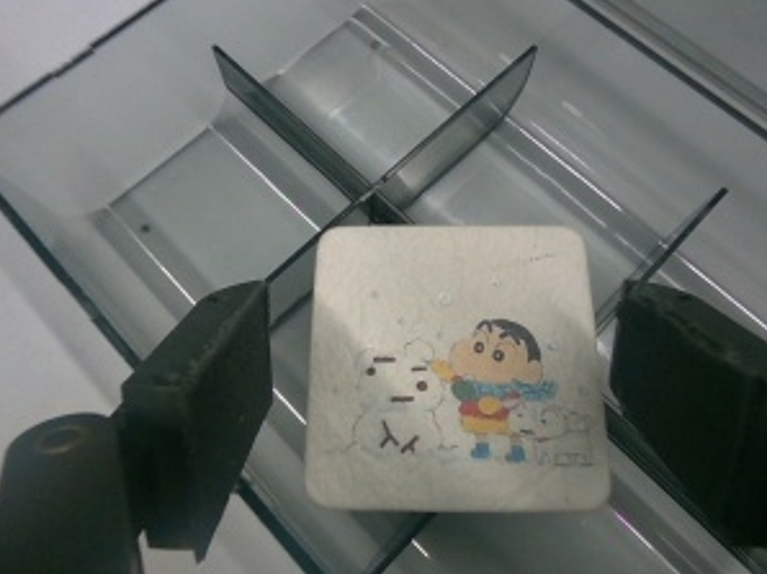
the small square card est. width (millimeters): 48
